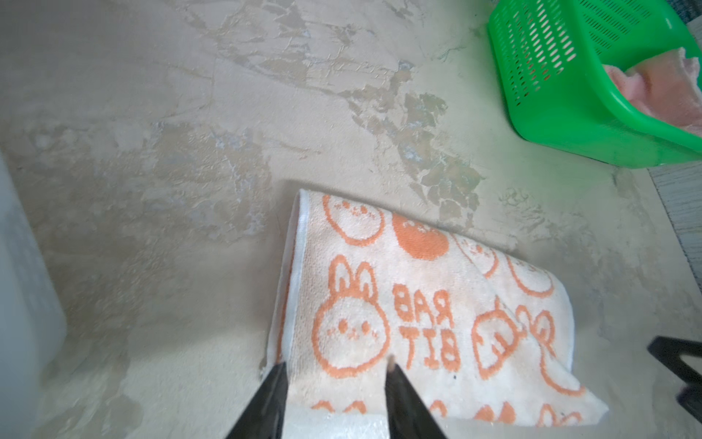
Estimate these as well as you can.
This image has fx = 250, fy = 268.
### Using the whitish towel at x=388, y=285 as the baseline, is the green perforated basket at x=554, y=38 farther from the camera or closer to it?
Farther.

### Relative to the whitish towel at x=388, y=285, which way is the green perforated basket at x=554, y=38 in the photo: right or left?
Right.

### Going by the picture alone, is the green perforated basket at x=554, y=38 up or down from the whitish towel at x=388, y=285? One word.
Up.

